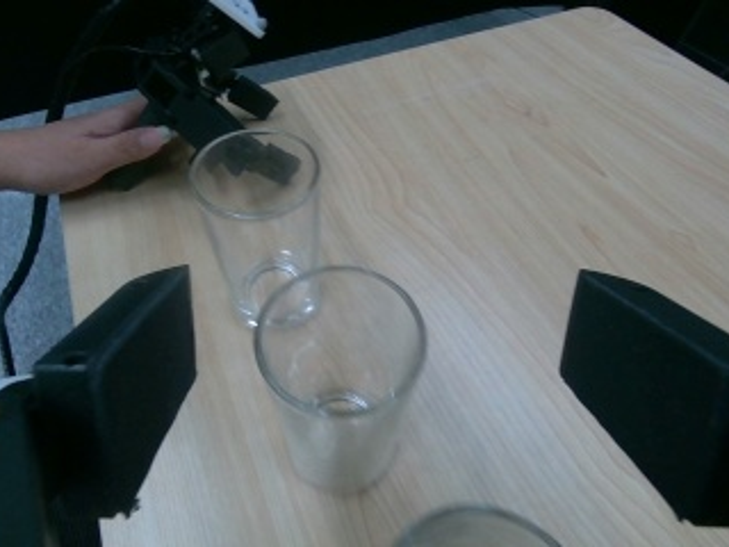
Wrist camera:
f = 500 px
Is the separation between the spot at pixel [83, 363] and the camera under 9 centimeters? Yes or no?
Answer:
Yes
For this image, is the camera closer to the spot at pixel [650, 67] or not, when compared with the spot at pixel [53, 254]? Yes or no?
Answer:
Yes
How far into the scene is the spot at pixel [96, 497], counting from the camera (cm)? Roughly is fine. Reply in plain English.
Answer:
Looks like 7 centimeters.
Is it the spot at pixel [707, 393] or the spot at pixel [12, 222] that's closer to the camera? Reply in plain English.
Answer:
The spot at pixel [707, 393], it seems.
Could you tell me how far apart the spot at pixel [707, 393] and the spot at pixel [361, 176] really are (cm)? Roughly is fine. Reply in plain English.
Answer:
I get 34 centimeters.
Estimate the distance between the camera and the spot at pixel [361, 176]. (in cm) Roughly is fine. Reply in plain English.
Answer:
Somewhere near 39 centimeters.
